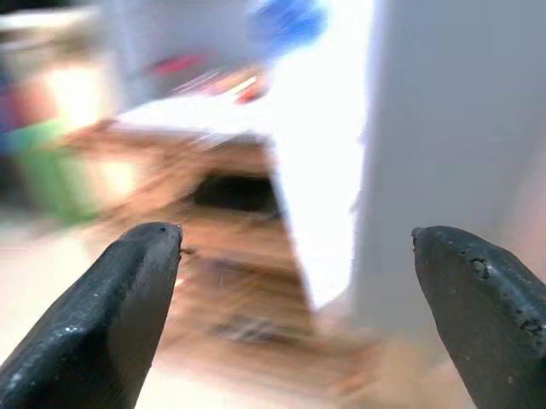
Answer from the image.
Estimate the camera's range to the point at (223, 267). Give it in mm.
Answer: 838 mm.
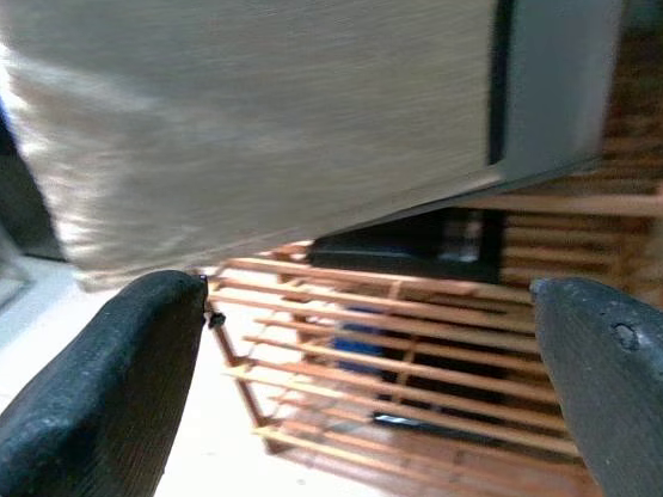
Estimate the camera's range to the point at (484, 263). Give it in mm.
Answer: 595 mm.
